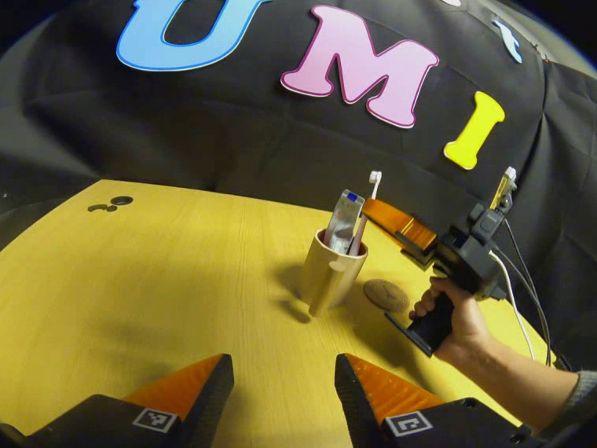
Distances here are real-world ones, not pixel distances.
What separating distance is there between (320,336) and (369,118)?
1.734ft

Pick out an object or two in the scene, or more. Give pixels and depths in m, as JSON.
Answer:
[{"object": "coaster", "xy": [386, 295], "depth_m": 0.409}, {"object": "cup", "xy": [331, 272], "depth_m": 0.272}, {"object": "toothpaste", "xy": [344, 221], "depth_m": 0.332}]

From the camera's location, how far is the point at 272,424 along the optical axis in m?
0.16

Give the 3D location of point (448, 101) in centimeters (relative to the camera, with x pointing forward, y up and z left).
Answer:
(52.1, 39.1, -41.1)

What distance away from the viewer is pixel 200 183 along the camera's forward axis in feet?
1.98

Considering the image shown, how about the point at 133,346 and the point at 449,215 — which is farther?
the point at 449,215

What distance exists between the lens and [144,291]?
0.27m

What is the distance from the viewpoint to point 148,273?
30.5cm

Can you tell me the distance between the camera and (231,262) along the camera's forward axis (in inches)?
15.32

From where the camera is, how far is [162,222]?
44.1cm

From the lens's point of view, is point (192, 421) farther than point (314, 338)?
No

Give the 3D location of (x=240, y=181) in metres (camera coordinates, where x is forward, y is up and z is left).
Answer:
(0.617, 0.123, 0.145)

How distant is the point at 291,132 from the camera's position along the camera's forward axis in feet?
1.78

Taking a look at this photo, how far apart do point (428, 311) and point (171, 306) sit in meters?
0.31

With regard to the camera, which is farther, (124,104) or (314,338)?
(124,104)

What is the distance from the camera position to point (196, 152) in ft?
1.80

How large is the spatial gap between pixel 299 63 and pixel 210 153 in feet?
1.03

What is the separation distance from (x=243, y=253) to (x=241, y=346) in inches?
8.07
